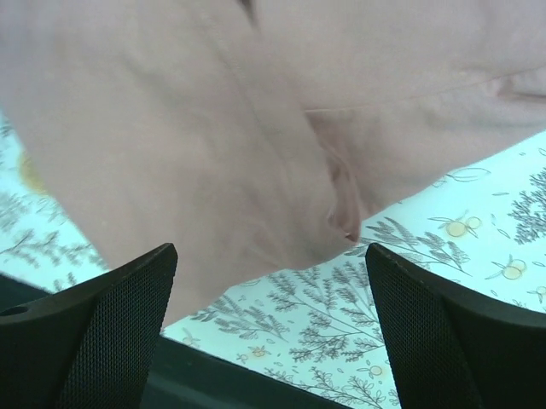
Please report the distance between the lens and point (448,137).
~185 millimetres

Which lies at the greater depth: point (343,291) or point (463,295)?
point (343,291)

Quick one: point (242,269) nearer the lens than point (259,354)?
yes

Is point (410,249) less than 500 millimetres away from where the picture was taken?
yes

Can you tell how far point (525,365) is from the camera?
~55 millimetres

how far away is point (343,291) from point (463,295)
~165 millimetres

